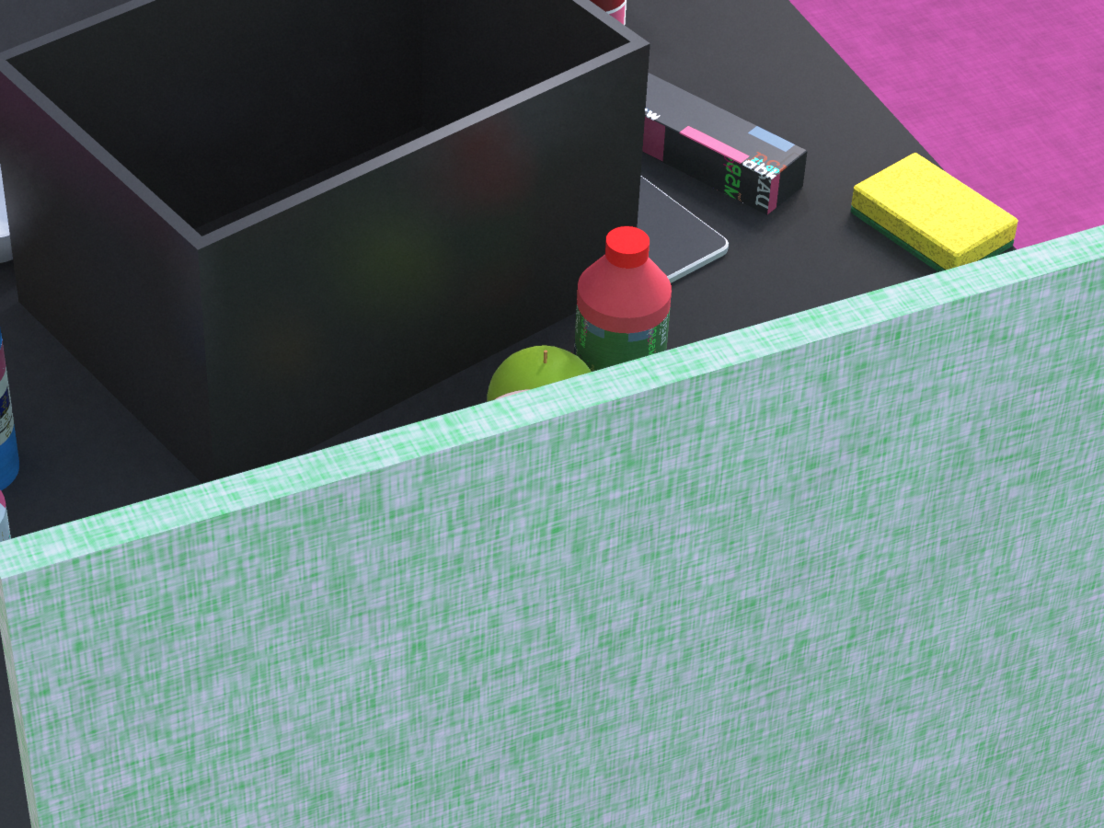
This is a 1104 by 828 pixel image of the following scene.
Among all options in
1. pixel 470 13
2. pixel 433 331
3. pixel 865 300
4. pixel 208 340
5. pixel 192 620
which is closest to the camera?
pixel 192 620

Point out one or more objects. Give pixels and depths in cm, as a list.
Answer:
- box [720, 147]: 208.9 cm

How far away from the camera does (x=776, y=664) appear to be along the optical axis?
1328 millimetres

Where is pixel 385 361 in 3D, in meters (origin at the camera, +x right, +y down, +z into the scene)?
(-0.117, -0.037, 1.877)

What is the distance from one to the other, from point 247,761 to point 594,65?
0.783m

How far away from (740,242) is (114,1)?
23.69 inches

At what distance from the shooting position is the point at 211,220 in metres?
2.053

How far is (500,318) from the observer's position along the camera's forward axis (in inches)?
76.26

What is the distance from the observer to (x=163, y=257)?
1.736m

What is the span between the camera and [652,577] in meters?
1.239

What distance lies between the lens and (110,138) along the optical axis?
1937mm

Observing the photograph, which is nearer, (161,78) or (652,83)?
(161,78)

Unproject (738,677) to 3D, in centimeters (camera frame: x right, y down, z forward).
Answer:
(9.2, 13.1, 132.1)

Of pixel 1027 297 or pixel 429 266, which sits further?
pixel 429 266

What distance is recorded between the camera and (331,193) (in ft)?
5.714

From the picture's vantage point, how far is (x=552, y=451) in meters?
1.152

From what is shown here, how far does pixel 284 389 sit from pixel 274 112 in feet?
0.989

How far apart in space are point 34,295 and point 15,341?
0.120ft
